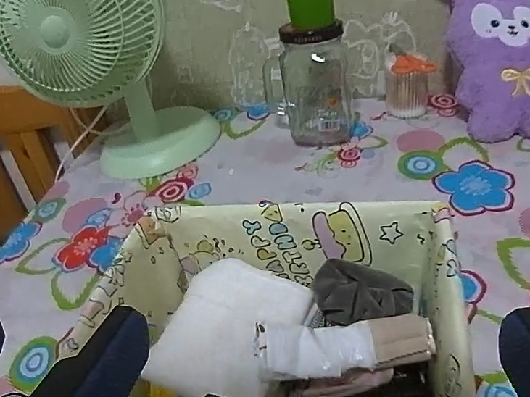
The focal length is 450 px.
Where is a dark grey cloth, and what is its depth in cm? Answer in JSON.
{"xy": [348, 290], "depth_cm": 24.2}
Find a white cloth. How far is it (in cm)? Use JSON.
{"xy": [203, 353], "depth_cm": 21.0}
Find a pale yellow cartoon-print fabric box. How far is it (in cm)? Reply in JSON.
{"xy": [404, 238], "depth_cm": 26.8}
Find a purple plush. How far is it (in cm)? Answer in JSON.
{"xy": [509, 90], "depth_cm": 46.7}
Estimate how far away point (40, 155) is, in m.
0.70
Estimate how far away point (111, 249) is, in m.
0.41
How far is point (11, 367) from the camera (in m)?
0.29
